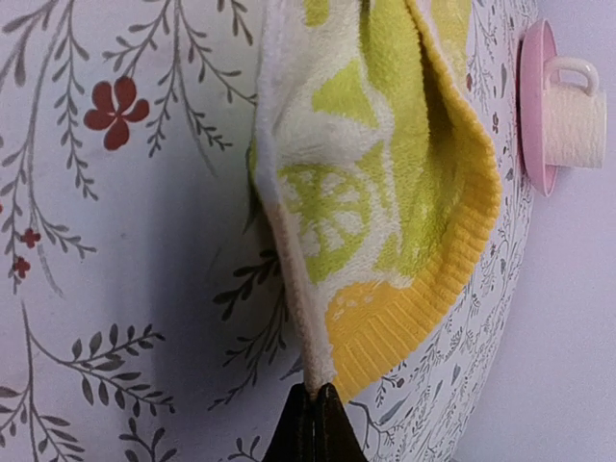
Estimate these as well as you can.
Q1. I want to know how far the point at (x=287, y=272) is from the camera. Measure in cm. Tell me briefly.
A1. The camera is 8.9 cm from the point at (x=287, y=272).

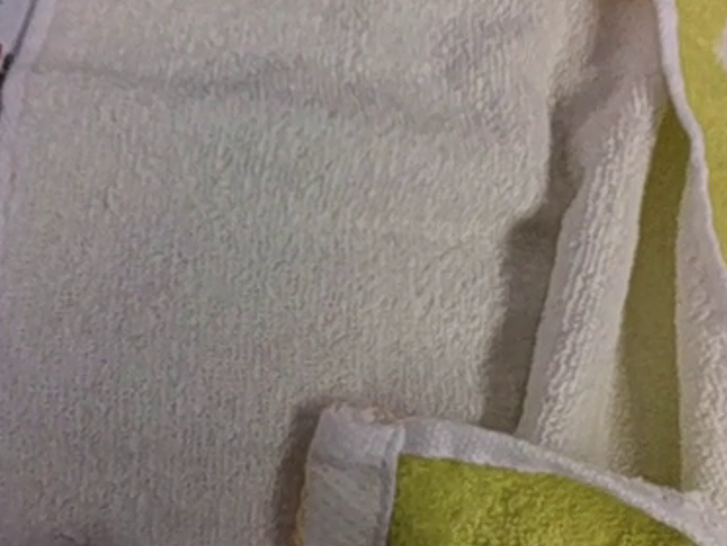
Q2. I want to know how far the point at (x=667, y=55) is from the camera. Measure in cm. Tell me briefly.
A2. The camera is 13.9 cm from the point at (x=667, y=55).

